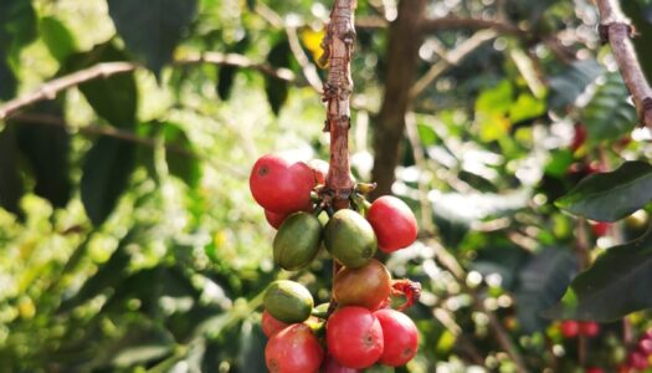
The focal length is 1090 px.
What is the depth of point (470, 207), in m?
0.60
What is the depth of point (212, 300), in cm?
59.7
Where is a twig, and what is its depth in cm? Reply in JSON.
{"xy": [123, 136], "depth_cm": 64.4}
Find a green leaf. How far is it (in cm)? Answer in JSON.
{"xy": [46, 152], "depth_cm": 64.6}
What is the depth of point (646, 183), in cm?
43.5
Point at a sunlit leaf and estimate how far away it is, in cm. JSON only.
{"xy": [109, 88], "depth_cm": 62.7}
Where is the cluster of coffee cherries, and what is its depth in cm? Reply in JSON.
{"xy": [579, 328], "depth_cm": 68.9}
